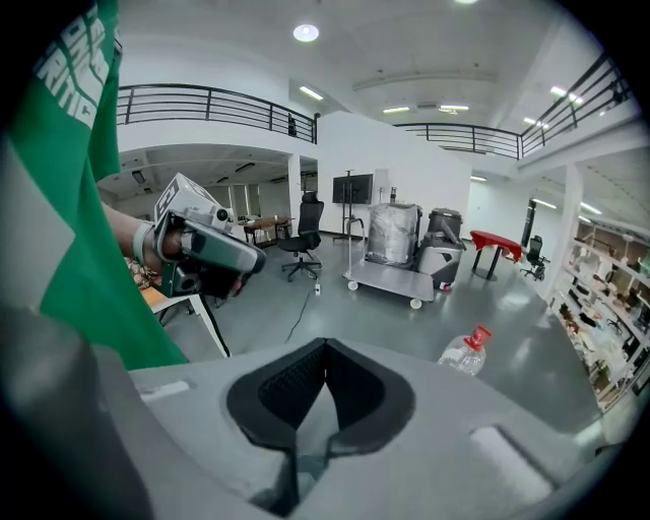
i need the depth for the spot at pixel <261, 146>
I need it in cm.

281.9 cm

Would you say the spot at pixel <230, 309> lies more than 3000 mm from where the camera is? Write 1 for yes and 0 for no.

0

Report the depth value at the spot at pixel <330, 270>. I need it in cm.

245.3 cm

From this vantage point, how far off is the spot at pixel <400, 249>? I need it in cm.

207.0 cm

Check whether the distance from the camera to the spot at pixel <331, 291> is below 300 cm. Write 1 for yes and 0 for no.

1

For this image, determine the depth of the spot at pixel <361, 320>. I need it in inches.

56.9 in

